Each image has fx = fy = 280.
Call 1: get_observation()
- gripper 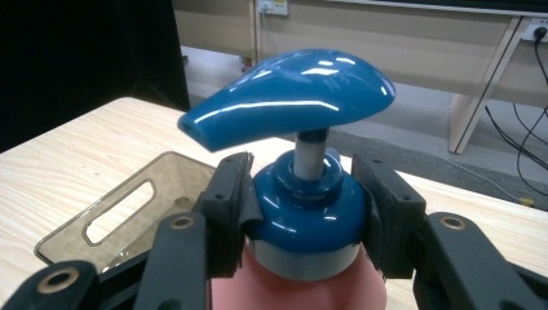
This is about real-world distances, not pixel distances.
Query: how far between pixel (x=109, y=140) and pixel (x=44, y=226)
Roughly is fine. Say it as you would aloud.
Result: nineteen centimetres
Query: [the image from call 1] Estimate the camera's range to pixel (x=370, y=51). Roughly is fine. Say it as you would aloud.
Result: one hundred forty-one centimetres
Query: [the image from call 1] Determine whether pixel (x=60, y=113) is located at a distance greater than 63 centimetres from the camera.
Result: yes
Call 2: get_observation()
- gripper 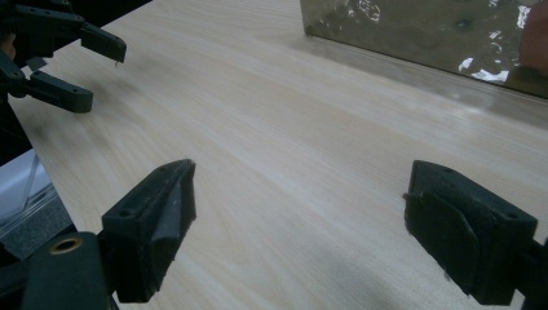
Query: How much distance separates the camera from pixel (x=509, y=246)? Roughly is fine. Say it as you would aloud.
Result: six centimetres
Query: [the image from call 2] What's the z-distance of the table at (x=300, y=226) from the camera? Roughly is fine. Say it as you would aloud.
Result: sixteen centimetres
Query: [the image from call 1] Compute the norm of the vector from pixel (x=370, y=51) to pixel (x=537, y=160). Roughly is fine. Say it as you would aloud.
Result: one hundred four centimetres
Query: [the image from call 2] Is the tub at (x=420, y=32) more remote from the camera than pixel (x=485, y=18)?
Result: yes
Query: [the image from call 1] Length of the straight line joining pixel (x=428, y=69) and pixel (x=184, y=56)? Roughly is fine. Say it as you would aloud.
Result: two hundred sixteen centimetres
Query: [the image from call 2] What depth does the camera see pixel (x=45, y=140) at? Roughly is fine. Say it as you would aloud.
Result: twenty-eight centimetres
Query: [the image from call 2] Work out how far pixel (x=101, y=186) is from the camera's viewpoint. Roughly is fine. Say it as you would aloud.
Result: twenty-two centimetres
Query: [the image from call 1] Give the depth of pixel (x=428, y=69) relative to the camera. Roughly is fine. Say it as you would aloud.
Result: one hundred thirty-five centimetres
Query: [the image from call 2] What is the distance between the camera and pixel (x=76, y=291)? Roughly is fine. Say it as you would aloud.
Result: five centimetres
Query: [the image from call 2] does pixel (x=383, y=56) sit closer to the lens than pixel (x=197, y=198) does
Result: no
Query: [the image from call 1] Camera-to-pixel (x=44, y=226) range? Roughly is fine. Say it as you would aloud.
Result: thirty-four centimetres
